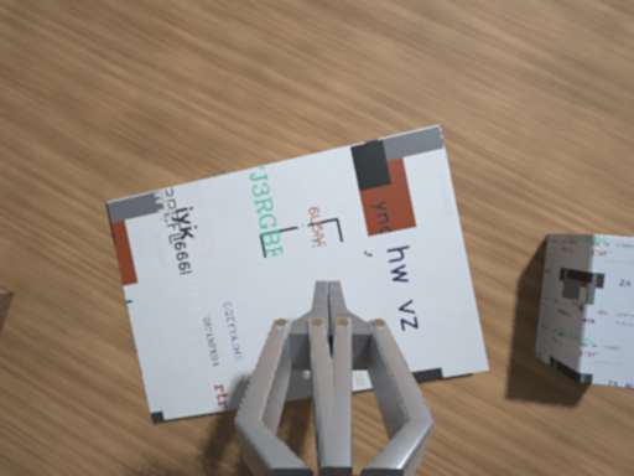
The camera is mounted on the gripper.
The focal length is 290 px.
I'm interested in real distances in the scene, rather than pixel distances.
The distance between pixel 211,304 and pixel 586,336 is 0.22 m.
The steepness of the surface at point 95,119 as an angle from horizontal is 0°.
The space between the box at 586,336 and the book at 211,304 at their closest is 0.03 m.
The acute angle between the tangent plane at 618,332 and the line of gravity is 90°.
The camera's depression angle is 85°.
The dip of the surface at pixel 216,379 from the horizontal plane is 0°.
